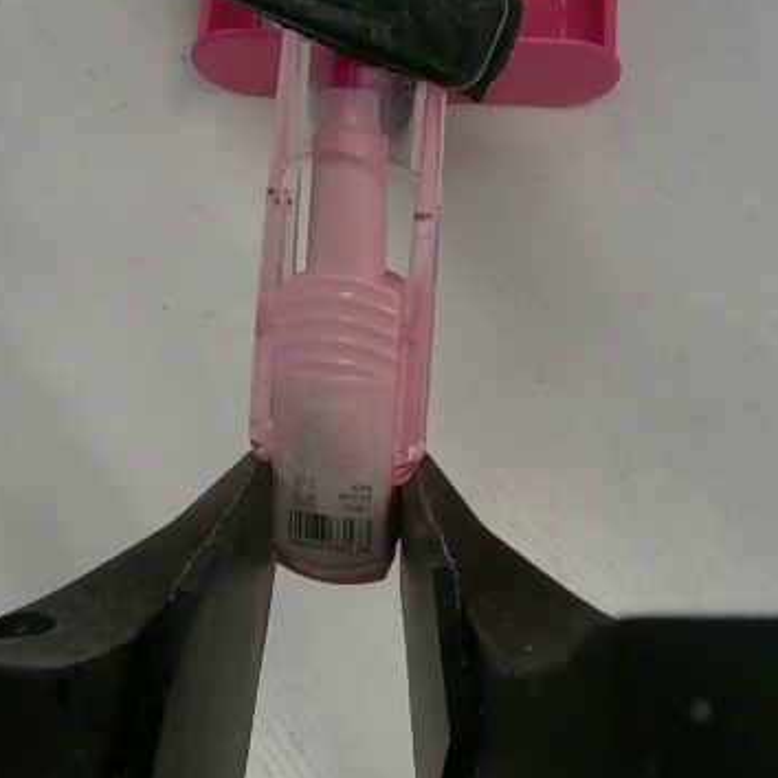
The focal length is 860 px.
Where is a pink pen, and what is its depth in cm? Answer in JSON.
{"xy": [341, 363], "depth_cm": 13.0}
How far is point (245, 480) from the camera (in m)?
0.125
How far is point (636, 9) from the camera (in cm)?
39.3
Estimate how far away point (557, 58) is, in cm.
34.3
